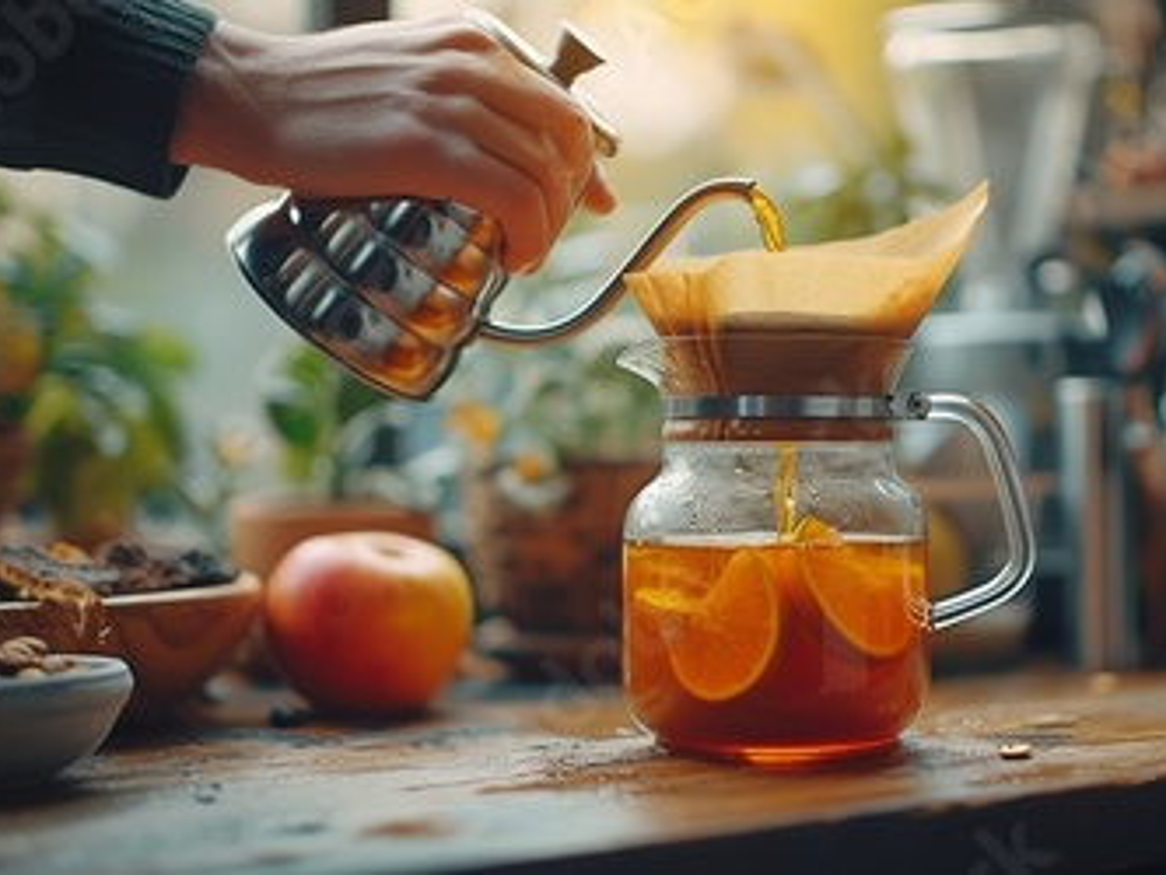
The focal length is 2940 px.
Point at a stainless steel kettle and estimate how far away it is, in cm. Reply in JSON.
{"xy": [425, 264], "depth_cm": 115.6}
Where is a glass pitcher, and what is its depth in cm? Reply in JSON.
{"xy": [789, 547], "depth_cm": 111.5}
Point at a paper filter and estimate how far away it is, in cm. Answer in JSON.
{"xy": [814, 281], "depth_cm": 112.5}
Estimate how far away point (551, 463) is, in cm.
145.3
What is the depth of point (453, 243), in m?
1.161
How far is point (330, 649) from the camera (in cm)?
130.2
